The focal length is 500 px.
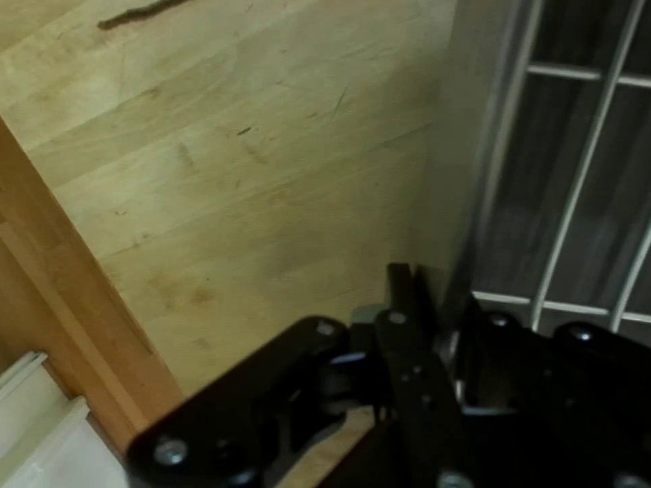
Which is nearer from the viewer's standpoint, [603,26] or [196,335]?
[603,26]

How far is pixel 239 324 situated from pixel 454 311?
184mm

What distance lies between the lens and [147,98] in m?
0.25

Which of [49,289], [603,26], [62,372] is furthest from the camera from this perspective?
[62,372]

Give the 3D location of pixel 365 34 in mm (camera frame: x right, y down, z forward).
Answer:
(18, -93, 222)

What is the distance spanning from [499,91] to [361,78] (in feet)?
0.42

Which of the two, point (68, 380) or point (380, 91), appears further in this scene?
point (68, 380)

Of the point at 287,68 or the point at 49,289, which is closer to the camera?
the point at 287,68

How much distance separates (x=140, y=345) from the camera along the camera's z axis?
1477 millimetres

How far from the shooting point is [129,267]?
0.29m

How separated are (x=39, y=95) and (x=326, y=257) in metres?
0.17

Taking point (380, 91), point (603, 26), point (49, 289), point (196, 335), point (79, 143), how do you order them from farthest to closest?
point (49, 289) > point (196, 335) > point (79, 143) > point (380, 91) > point (603, 26)

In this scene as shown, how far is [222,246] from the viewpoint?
278mm

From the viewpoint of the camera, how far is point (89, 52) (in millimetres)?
245

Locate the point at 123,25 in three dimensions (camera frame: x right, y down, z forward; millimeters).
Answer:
(-96, -104, 237)

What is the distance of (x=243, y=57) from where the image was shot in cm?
23.4

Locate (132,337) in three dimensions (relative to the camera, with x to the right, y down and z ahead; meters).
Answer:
(-0.569, 0.277, 1.472)

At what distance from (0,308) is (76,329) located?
251mm

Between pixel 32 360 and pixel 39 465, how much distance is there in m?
0.32

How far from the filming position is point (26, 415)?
1.46 meters

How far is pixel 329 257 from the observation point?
0.27 metres

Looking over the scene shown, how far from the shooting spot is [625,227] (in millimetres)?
201

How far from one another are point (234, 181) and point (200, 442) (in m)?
0.19
